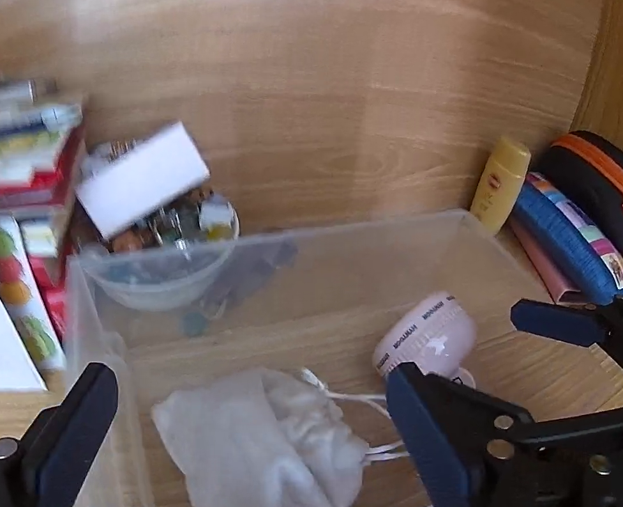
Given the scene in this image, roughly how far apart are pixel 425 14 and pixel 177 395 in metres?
0.313

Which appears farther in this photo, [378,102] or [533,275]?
[533,275]

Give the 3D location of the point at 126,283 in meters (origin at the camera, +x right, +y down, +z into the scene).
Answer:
(-0.095, 0.015, 0.187)

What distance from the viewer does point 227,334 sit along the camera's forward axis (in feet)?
0.805

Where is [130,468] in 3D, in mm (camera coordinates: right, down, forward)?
(-88, 109, 162)

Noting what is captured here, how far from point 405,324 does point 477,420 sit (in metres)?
0.147

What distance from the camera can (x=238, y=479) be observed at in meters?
0.134

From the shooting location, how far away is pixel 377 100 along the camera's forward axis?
0.296 m

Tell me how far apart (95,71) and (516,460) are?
276 millimetres

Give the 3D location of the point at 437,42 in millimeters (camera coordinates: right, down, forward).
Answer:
(109, -171, 278)

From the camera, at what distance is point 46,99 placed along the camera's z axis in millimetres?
165

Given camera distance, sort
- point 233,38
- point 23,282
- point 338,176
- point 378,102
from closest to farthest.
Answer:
point 23,282 < point 233,38 < point 378,102 < point 338,176

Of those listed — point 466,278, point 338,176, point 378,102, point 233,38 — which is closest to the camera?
point 233,38

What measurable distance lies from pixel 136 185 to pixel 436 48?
0.834ft

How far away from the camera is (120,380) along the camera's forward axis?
0.191 metres

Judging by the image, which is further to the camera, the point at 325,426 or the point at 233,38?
the point at 233,38

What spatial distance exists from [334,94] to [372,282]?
14.1 cm

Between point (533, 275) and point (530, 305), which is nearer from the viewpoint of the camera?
point (530, 305)

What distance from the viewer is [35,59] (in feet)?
0.588

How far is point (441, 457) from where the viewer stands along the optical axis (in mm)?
76

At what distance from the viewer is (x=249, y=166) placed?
0.957 ft

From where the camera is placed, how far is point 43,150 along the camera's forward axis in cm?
13.6

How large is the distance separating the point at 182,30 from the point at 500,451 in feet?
0.854
